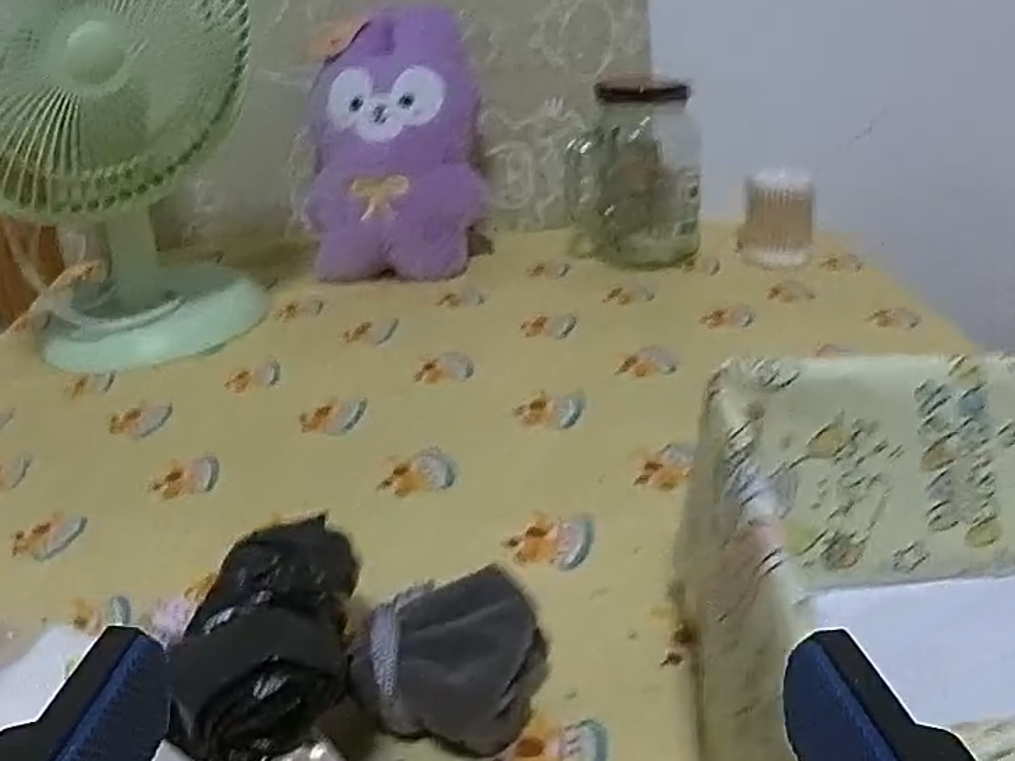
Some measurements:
1. how wide would u say the purple plush bunny toy at (400, 190) is
[cm] Number only.
11.9
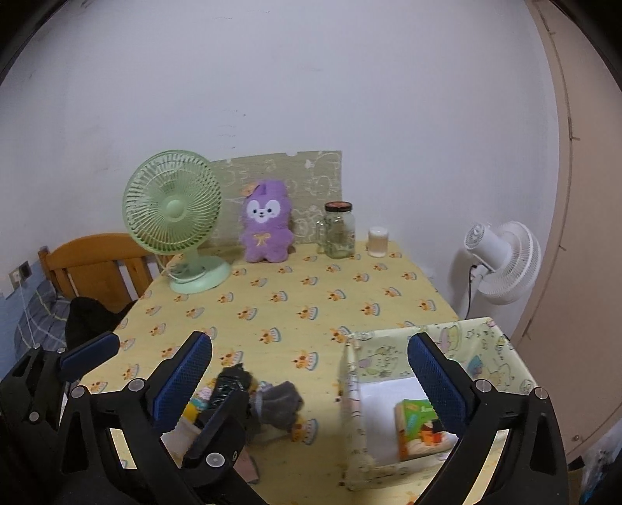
2. how wide would u say the purple plush at (266, 237) is
[cm] Number only.
12.1
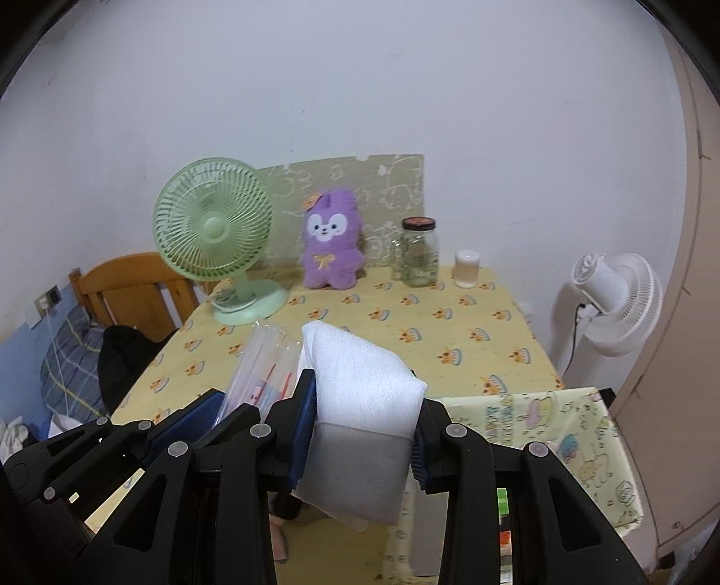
3. how wide would u say the purple plush toy at (333, 258) is
[cm] Number only.
11.9
